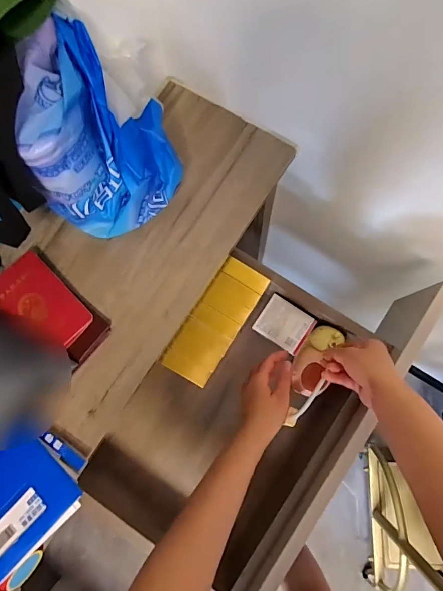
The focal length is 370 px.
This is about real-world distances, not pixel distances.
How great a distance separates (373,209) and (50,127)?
44.5 cm

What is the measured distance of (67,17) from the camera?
34.8cm

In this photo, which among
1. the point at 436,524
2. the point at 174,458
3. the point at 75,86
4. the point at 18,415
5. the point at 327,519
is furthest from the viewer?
the point at 327,519

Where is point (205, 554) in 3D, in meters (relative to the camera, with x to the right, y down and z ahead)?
(-0.016, 0.254, 0.347)

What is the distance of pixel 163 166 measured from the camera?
45.8 centimetres

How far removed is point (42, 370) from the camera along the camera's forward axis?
18.31 inches

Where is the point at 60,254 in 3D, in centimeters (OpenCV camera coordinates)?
(-22.0, -5.5, 50.2)

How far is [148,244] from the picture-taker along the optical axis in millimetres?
502

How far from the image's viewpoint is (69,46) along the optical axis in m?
0.35

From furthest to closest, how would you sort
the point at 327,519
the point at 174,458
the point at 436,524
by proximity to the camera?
the point at 327,519, the point at 174,458, the point at 436,524

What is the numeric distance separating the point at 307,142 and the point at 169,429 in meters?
0.49

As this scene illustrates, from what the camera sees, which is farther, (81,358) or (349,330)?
(349,330)

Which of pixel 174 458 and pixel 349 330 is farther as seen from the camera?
pixel 174 458

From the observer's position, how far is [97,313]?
0.48m

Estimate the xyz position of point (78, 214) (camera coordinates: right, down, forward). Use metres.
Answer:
(-0.164, -0.093, 0.425)

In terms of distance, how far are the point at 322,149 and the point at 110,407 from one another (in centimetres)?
45.2

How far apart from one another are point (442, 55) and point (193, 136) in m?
0.32

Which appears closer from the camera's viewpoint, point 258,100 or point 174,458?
point 258,100

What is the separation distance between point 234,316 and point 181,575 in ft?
1.01

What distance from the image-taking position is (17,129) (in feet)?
1.04

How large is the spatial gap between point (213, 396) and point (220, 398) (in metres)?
0.01

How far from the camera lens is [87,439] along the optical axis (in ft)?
1.49

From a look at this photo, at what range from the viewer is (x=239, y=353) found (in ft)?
2.03
